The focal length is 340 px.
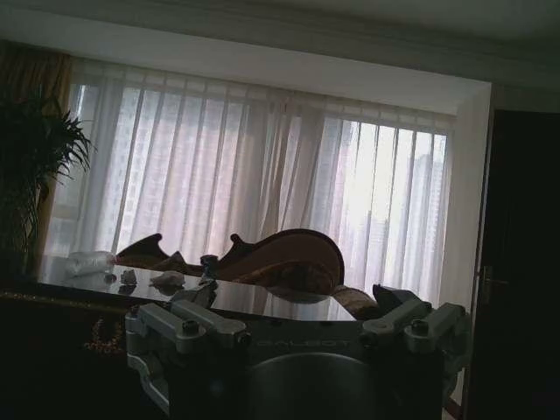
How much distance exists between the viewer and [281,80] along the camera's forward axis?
9.224 ft

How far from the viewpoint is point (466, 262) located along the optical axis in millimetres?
2295

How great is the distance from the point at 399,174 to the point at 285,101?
1.247m

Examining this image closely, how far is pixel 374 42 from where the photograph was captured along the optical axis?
2.270 m

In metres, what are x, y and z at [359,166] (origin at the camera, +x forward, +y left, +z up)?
(3.164, -0.767, 0.427)

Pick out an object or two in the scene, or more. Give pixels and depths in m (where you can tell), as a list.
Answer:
- tissue [168,278]: 0.984 m
- can [208,263]

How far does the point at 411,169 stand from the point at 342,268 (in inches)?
51.81

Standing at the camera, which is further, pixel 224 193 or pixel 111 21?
pixel 224 193

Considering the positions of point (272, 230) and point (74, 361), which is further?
point (272, 230)

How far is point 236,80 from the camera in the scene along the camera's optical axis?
9.749 ft

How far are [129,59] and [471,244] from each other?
299.4 centimetres

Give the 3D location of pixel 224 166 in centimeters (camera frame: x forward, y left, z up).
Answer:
(309.7, 46.6, 41.8)

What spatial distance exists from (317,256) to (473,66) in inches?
65.66

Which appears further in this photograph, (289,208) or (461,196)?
(289,208)

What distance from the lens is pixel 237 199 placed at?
121.38 inches

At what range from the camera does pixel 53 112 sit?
279.2 centimetres

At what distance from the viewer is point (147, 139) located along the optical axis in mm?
3086

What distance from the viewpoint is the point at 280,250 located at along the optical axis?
7.915ft
